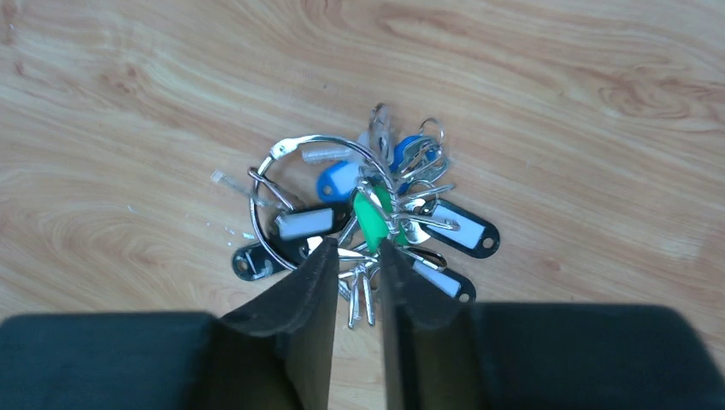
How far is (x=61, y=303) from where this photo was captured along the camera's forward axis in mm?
239

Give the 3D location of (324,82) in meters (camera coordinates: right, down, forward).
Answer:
(-0.020, -0.070, 0.213)

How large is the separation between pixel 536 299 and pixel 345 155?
13.5cm

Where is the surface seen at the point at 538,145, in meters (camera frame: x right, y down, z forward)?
(0.099, -0.032, 0.202)

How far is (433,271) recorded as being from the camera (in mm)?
104

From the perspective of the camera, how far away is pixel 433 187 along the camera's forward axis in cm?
20.9

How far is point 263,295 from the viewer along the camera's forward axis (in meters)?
0.089

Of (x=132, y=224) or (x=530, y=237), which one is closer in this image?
(x=530, y=237)

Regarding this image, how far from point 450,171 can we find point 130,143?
19.7 cm

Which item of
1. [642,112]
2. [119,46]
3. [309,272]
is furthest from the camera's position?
[119,46]

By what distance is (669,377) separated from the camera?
3.0 cm

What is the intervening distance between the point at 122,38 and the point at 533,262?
28.1 cm

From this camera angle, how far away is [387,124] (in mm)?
210

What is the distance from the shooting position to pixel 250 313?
76 millimetres

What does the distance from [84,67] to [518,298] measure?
300 millimetres

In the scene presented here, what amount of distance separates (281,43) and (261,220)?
105 mm

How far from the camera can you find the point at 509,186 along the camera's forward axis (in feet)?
0.671

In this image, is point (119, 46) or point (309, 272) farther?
point (119, 46)

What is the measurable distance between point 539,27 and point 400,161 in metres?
0.105

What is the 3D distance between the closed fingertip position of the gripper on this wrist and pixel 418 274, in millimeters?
45

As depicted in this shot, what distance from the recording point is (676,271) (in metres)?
0.197

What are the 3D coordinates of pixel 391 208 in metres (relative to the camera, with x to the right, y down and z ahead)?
(0.018, 0.003, 0.207)

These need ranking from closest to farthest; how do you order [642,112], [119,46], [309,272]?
[309,272], [642,112], [119,46]

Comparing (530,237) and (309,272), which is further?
(530,237)

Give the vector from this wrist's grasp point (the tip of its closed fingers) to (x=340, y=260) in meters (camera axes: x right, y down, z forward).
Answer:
(-0.005, 0.016, 0.067)

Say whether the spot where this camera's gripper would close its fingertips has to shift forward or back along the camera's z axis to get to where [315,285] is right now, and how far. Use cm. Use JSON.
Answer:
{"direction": "back", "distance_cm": 4.2}

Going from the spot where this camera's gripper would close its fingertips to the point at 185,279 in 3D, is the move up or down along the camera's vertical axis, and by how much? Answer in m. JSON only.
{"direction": "down", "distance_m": 0.030}
